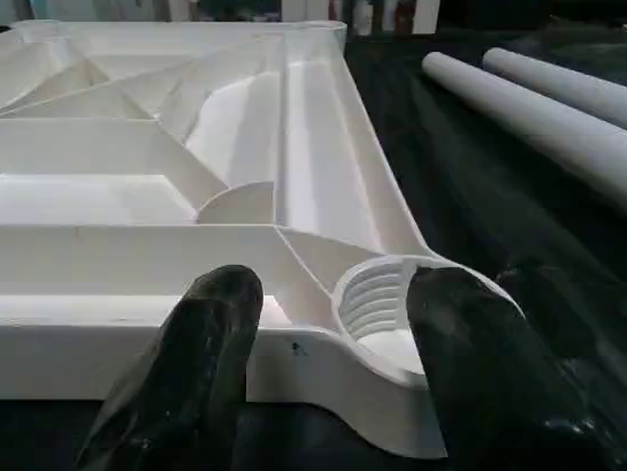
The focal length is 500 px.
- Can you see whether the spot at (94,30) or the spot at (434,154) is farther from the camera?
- The spot at (94,30)
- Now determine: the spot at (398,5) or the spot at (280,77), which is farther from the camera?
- The spot at (398,5)
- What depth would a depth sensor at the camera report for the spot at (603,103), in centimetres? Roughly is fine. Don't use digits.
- Thirty centimetres
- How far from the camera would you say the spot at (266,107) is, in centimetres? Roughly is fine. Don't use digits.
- Thirty-two centimetres
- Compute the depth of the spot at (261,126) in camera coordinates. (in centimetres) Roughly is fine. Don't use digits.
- Twenty-nine centimetres
